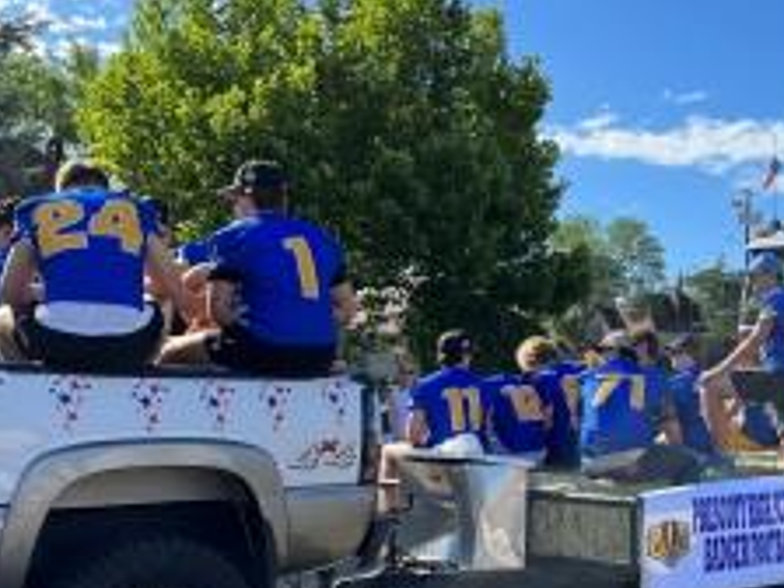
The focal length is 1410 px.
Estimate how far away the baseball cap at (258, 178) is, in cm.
614.5
